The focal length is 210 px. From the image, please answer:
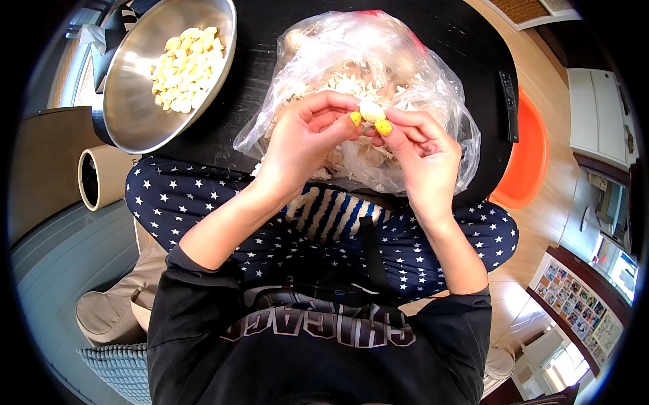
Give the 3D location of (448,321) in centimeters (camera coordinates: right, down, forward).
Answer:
(17.0, 15.6, 22.4)

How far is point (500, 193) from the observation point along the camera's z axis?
1.486 feet

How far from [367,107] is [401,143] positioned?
42 millimetres

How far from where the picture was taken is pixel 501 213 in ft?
0.924

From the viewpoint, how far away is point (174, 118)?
0.242 metres

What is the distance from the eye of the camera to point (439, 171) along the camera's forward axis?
0.533 ft

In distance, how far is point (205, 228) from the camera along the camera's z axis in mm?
211

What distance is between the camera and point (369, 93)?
8.48 inches

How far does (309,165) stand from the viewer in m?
0.169

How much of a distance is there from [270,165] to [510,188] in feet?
2.334

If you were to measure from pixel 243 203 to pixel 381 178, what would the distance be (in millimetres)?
162

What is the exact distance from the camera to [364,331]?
22.6cm

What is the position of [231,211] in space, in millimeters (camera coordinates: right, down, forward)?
(-95, 2, 192)

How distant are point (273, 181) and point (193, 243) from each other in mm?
147

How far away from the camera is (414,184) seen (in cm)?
17.1

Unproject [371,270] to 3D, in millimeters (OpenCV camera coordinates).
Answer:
(84, 112, 372)

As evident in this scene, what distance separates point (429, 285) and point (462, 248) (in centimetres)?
17.4

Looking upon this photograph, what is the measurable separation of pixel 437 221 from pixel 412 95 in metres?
0.143
